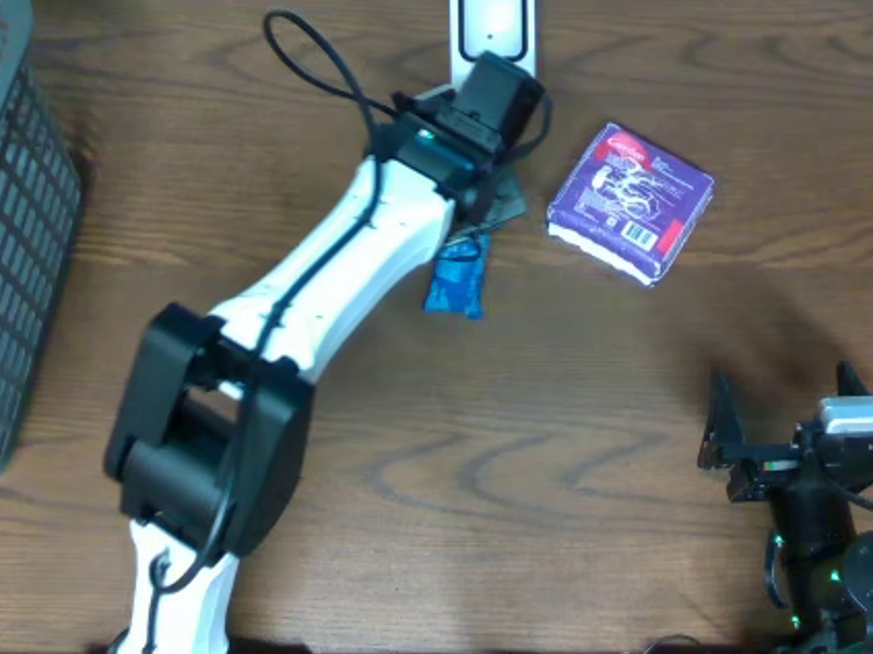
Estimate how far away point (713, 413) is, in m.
0.757
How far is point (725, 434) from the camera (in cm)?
70.6
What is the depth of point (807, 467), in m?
0.692
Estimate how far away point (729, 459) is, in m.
0.712
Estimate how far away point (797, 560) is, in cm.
68.1
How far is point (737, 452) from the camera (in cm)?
69.9
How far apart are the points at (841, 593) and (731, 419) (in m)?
0.153
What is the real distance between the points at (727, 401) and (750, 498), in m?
0.080
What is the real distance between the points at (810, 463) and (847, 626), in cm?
12.3
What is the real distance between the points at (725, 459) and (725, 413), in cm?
3.5
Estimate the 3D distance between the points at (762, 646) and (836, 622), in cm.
11.5
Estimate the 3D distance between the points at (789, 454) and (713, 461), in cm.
5.5
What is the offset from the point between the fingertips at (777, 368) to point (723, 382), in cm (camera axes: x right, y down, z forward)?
-4.9, 1.0, -1.8
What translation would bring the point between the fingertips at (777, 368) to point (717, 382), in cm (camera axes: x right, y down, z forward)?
-5.2, 1.1, -1.1
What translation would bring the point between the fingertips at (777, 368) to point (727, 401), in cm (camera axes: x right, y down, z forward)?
-5.0, 2.4, -3.2
